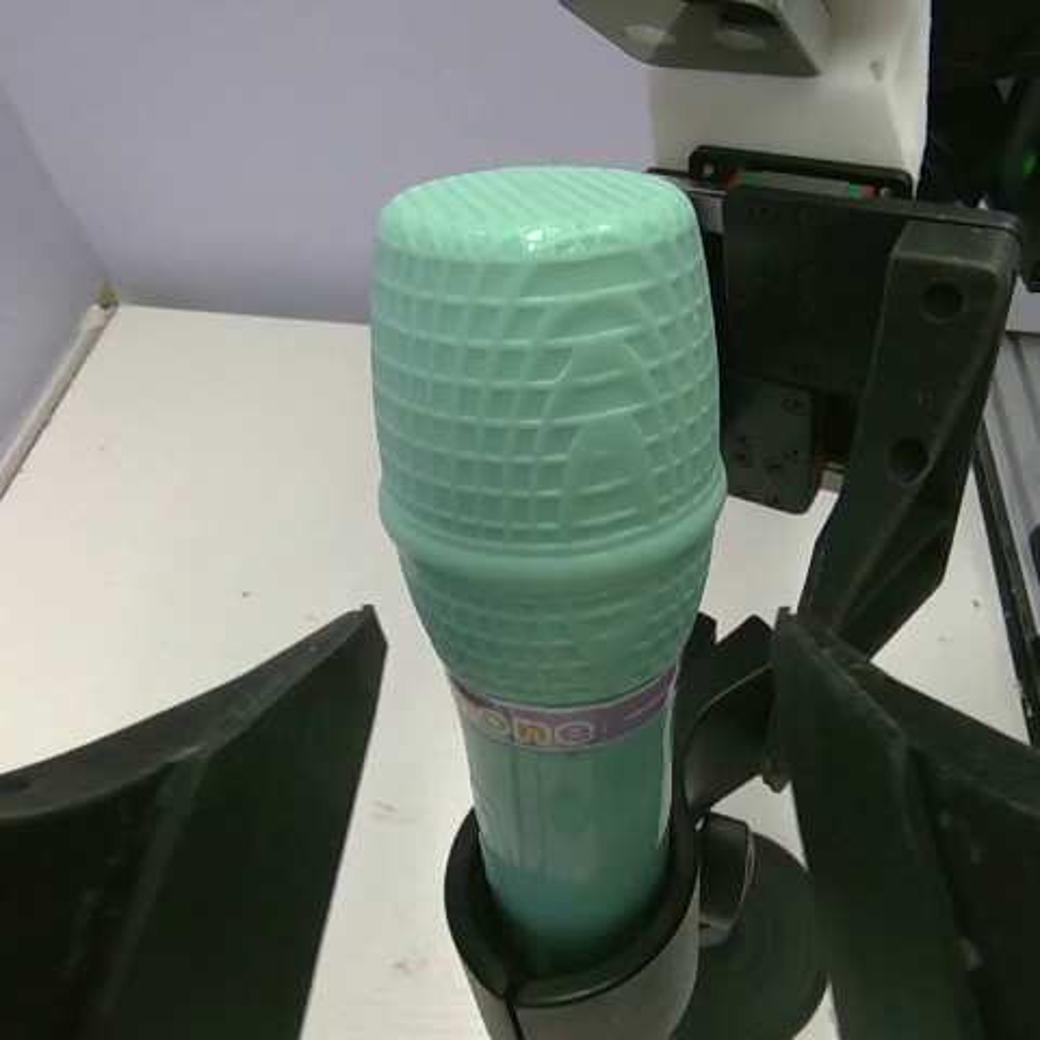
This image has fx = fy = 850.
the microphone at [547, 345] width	4.0 centimeters
